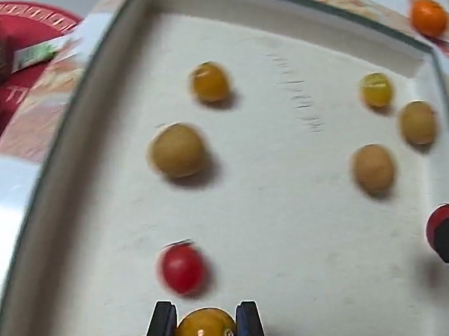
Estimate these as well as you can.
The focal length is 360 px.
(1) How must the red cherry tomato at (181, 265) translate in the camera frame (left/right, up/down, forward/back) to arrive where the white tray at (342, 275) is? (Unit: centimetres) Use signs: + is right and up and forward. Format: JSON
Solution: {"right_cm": 7.7, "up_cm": -0.9, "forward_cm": 2.3}
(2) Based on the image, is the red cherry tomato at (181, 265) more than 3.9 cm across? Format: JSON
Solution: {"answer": false}
